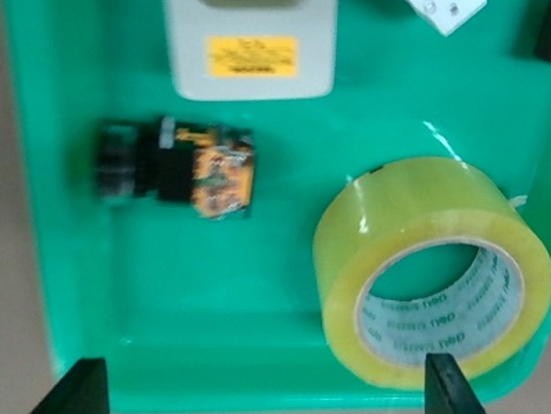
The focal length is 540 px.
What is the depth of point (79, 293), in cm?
25.4
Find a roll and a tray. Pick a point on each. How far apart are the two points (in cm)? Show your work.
Roll: pixel (417, 204), depth ≈ 23.8 cm
Tray: pixel (201, 310), depth ≈ 29.9 cm
Offset in the image plane ≈ 12.4 cm
Depth offset = 29.9 - 23.8 = 6.1 cm
Total distance = √(offset in the image plane² + depth offset²) = √(12.4² + 6.1²) = 13.8 cm
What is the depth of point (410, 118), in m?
0.258
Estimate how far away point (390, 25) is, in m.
0.235
